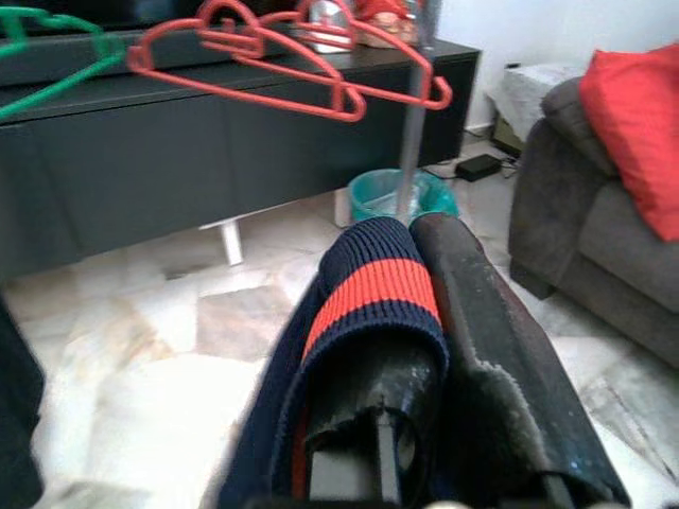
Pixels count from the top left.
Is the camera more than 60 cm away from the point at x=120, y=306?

yes

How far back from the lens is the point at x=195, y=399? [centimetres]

89.2

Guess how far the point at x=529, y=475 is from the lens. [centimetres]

6.3

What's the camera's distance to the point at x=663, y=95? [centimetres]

77.2

